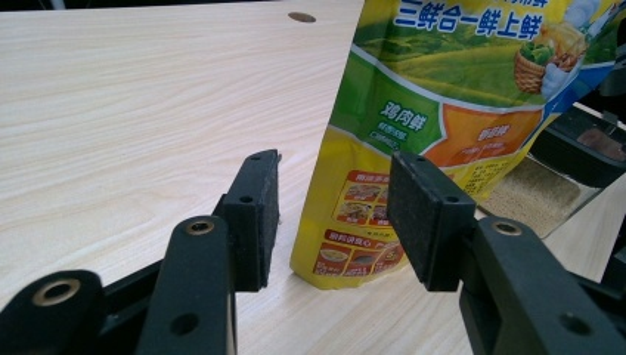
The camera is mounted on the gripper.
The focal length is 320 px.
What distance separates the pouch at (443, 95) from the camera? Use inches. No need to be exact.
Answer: around 5in
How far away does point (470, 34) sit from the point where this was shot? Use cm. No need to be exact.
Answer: around 11cm
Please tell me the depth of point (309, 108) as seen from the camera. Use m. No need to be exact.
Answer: around 0.34m
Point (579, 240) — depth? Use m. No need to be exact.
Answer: around 0.28m
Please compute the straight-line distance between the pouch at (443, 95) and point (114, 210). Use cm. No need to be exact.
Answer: around 21cm
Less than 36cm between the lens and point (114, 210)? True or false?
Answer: true
